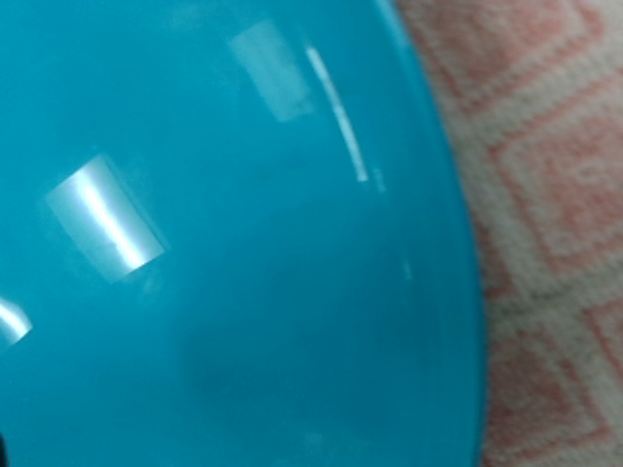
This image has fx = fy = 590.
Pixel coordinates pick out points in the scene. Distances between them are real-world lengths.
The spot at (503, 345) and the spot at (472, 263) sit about 1.6 centimetres from each other.
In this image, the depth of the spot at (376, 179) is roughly 7.1 centimetres.
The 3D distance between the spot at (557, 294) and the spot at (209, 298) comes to 4.7 centimetres.
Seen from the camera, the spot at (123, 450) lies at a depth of 10.1 centimetres.
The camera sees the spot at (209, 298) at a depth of 8.6 centimetres.
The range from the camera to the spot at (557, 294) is 7.2 centimetres.
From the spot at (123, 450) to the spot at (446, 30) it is 8.3 centimetres.
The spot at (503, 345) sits 7.6 centimetres from the camera.
